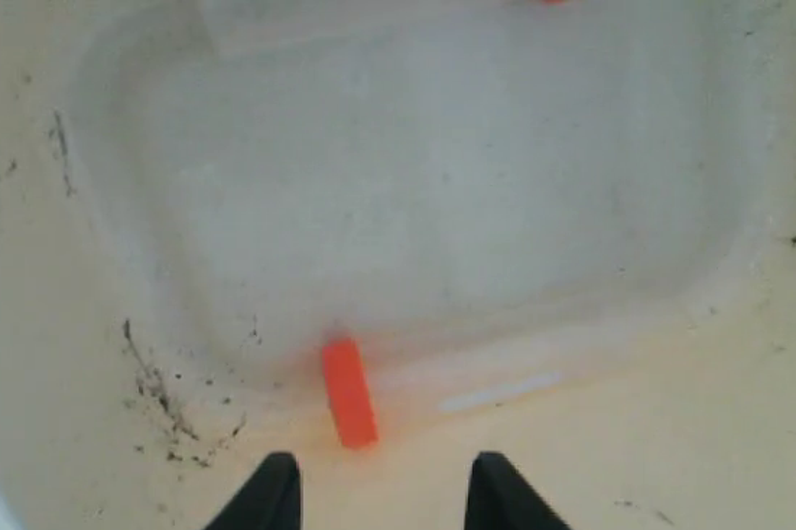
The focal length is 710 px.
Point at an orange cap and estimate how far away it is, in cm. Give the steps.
Location: (348, 393)
Edges: (336, 338), (360, 448)
Apparent size = sqrt((360 - 336)**2 + (448 - 338)**2) = 113 px
Physical size ~ 3.8 cm
Depth = focal length * physical size / apparent size = 710 * 3.8 / 113 = 23.9 cm
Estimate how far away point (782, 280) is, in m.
0.261
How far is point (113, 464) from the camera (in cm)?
23.9
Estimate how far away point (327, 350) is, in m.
0.243
